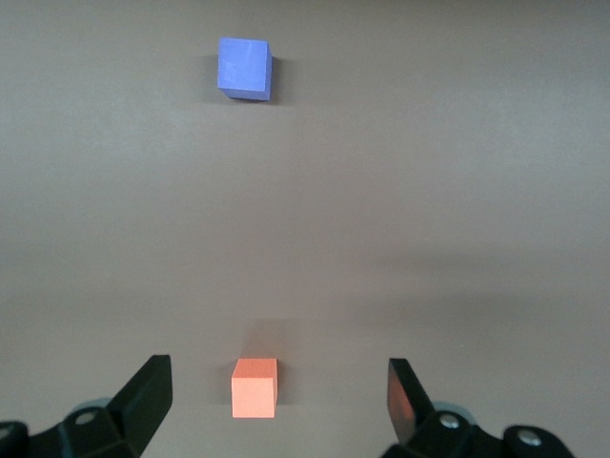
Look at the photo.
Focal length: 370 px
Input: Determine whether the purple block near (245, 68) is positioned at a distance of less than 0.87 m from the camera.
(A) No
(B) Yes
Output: (B) Yes
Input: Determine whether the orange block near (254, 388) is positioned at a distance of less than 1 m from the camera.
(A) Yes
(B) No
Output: (A) Yes
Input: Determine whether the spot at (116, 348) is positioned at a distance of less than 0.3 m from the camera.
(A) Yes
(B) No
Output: (B) No
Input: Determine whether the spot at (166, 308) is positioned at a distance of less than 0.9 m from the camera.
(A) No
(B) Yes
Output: (B) Yes
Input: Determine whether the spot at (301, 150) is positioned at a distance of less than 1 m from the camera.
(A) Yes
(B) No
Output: (A) Yes
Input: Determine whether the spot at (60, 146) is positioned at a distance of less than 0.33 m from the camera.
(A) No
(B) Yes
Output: (A) No
